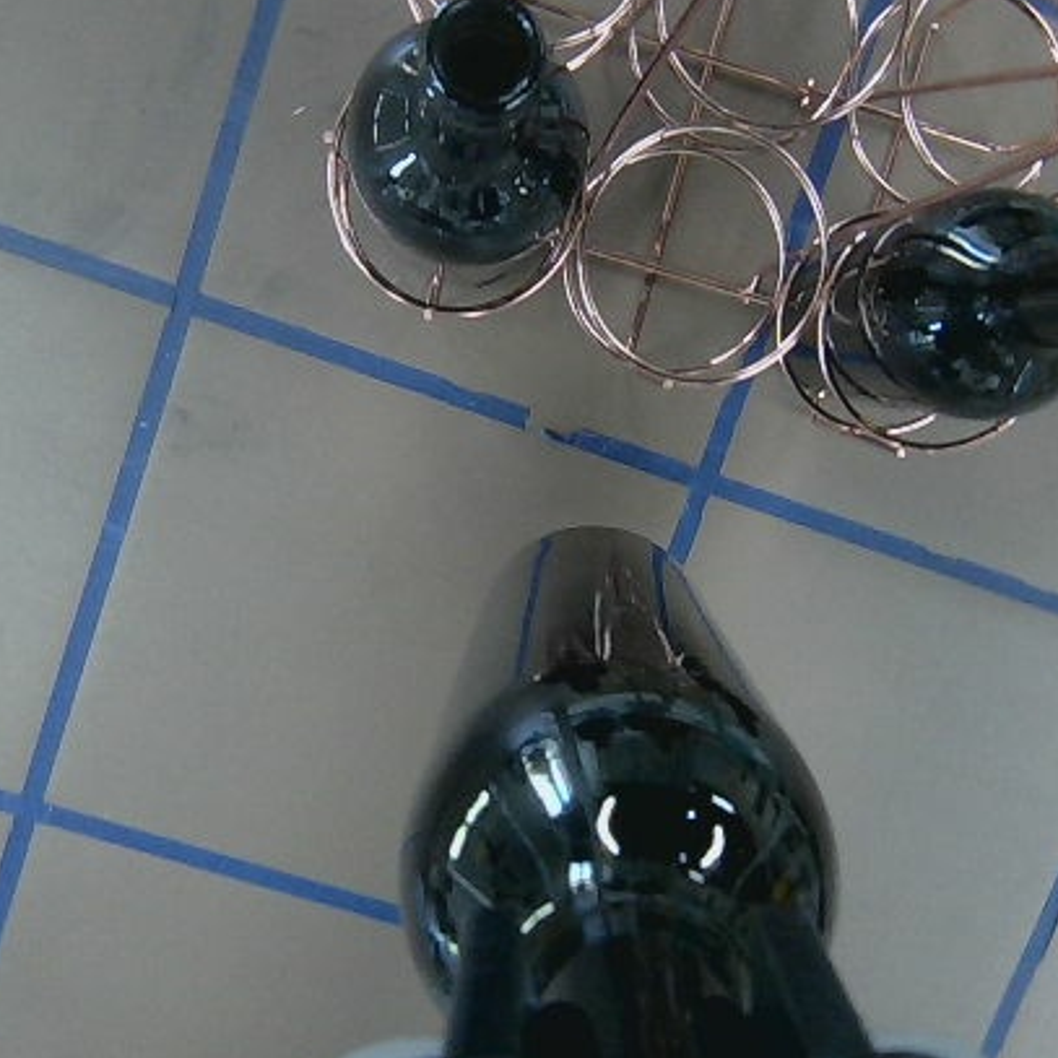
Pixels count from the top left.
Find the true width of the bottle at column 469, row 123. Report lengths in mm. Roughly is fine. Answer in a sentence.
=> To fit around the bottle at column 469, row 123, the fingers should spread 70mm.
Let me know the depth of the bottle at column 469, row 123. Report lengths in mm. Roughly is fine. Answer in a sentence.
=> From the viewpoint of this photo, the bottle at column 469, row 123 is 274mm away.
